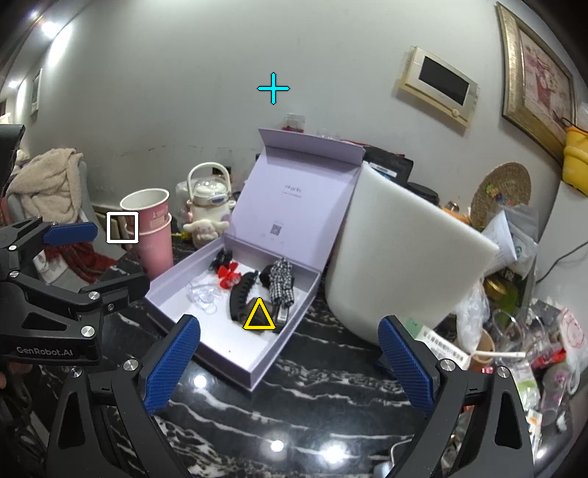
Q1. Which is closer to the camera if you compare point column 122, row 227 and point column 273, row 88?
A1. point column 273, row 88

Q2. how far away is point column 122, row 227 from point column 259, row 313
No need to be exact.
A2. 38 inches

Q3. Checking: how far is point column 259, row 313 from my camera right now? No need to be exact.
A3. 13 inches

